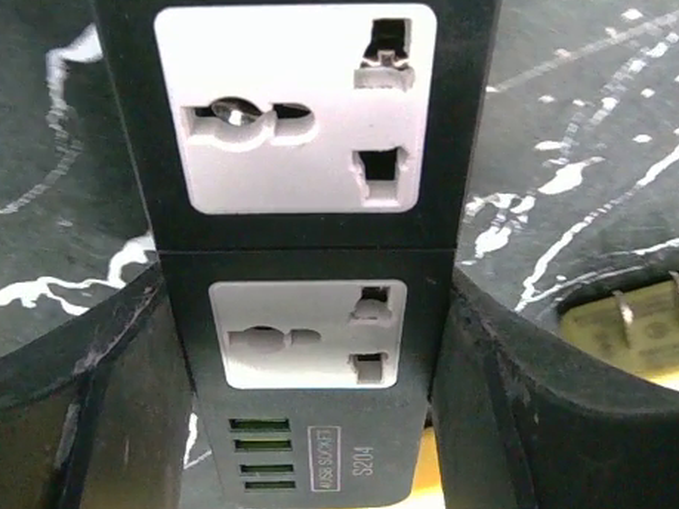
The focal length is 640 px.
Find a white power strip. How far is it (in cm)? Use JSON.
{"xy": [299, 80], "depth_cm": 8.1}
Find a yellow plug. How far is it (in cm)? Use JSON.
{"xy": [675, 332], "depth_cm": 14.9}
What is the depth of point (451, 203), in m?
0.095
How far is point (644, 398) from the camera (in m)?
0.064
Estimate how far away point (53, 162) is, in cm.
13.0
